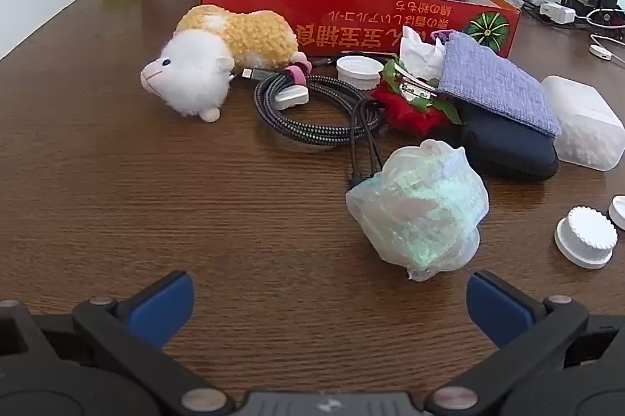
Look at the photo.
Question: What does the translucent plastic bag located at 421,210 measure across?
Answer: around 5.8 cm

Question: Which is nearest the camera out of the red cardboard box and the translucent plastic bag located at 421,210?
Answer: the translucent plastic bag

